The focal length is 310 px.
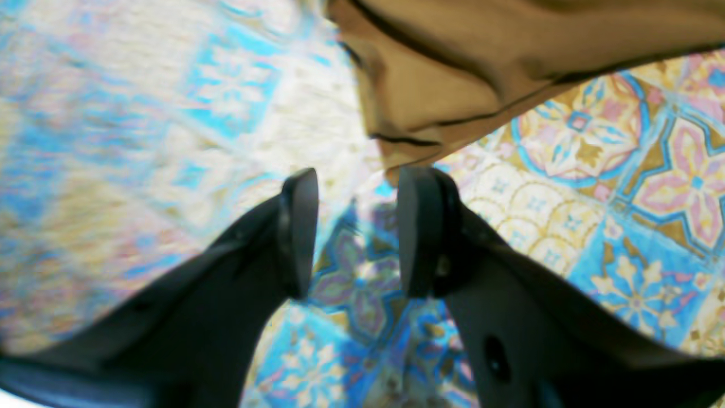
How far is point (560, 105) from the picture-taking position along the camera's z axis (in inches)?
8.67

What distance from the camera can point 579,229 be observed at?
22.1 cm

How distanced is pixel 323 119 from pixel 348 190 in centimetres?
6.2

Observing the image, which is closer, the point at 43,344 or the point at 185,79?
the point at 185,79

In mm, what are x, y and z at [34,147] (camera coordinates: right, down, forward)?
(-347, -63, 313)

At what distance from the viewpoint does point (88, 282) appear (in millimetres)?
305

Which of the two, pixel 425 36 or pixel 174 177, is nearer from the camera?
pixel 425 36

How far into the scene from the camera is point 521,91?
20.3 cm

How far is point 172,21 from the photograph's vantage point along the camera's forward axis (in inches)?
11.07

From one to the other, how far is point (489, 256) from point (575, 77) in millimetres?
212

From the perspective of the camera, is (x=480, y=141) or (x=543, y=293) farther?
(x=480, y=141)

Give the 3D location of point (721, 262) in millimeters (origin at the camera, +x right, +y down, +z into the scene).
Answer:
(241, 37, 205)

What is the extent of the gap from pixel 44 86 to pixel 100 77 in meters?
0.073

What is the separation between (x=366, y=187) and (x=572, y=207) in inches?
5.99

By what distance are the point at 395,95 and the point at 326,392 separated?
24.8cm

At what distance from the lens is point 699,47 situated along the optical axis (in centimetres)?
20.1

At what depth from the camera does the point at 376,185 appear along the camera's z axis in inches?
9.71

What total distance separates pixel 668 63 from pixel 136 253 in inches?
18.08

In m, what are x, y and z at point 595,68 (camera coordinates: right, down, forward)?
(0.150, -0.092, 0.201)

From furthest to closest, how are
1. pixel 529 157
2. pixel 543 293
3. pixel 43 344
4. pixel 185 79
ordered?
pixel 43 344, pixel 185 79, pixel 529 157, pixel 543 293

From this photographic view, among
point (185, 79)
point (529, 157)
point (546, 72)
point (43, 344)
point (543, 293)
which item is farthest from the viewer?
point (43, 344)

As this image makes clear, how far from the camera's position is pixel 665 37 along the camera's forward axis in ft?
0.641

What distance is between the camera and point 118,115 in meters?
0.293
